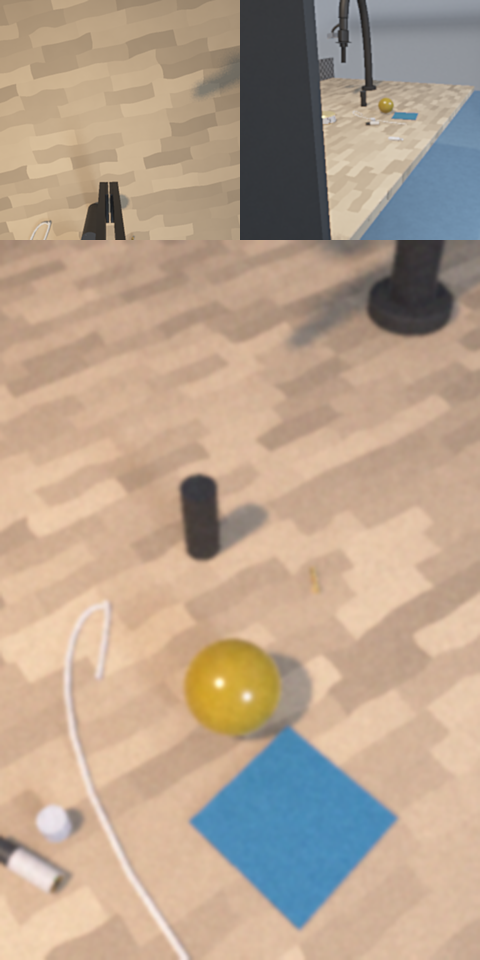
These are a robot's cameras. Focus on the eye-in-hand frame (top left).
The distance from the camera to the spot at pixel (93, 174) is 0.318 meters.
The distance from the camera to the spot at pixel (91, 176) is 0.318 meters.
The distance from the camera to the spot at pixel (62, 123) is 0.302 meters.
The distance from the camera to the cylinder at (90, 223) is 0.273 meters.
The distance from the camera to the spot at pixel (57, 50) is 0.285 meters.
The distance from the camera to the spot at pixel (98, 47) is 0.287 meters.
